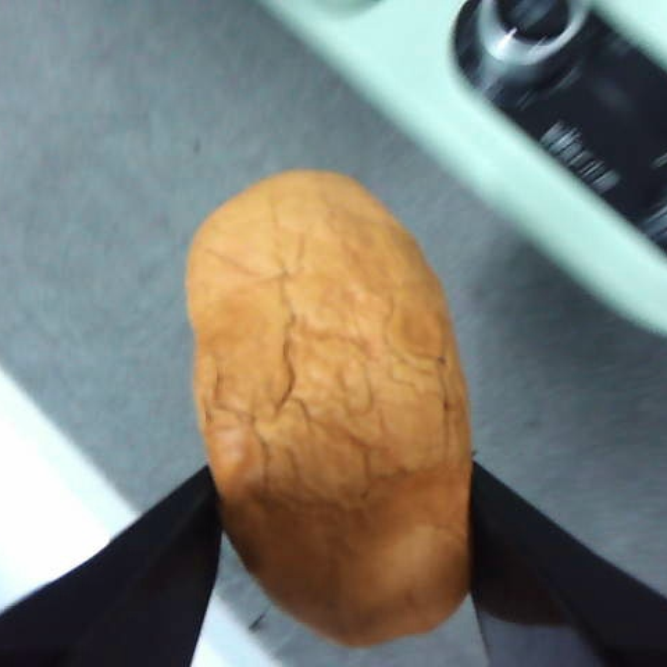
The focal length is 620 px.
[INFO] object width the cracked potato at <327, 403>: 48 mm
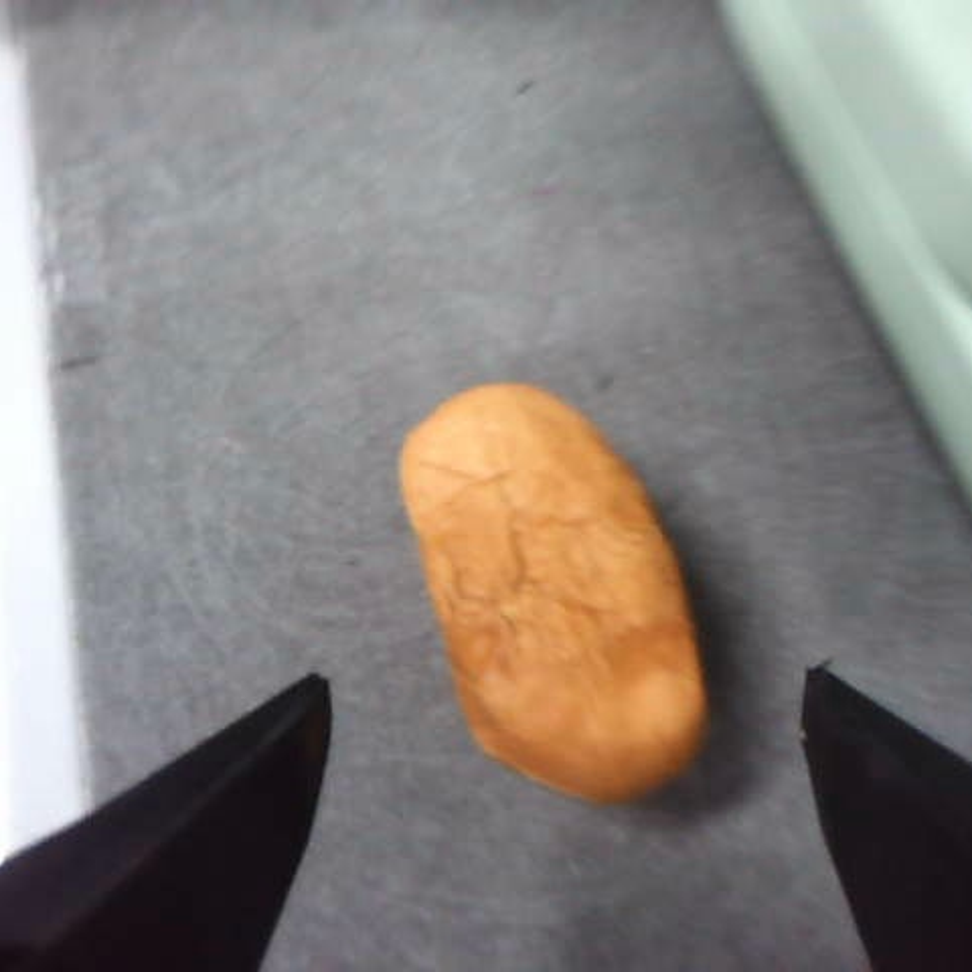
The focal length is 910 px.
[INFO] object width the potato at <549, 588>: 50 mm
